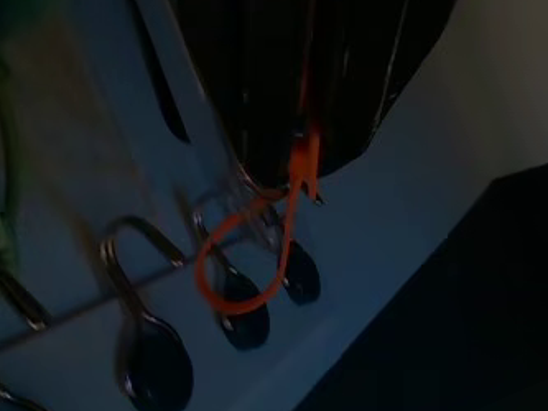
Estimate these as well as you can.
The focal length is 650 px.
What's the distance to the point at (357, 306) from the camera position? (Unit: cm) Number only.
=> 27.0
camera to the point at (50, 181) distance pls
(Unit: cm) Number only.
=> 13.9
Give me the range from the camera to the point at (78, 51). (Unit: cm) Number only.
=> 16.1
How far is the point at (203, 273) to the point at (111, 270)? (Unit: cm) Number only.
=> 3.6
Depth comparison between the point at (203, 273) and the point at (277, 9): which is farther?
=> point at (203, 273)
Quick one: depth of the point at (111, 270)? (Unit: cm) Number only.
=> 14.6
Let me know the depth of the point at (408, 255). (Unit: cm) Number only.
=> 35.3
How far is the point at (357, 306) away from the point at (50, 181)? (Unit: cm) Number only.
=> 16.2
